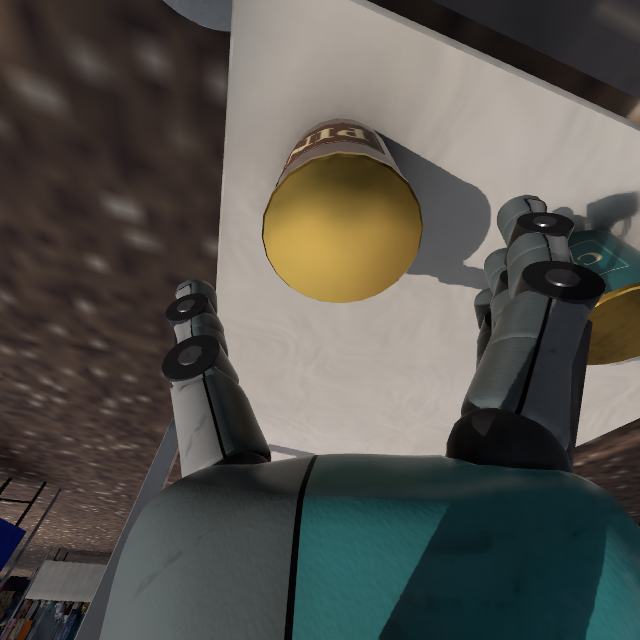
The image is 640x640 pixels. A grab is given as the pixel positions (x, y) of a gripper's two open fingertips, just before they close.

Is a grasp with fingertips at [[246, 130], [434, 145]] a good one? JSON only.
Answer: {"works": false, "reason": "slips"}

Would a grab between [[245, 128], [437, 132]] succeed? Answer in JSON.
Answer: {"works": false, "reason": "slips"}

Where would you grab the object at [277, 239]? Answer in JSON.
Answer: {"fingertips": [[262, 220], [421, 205]]}

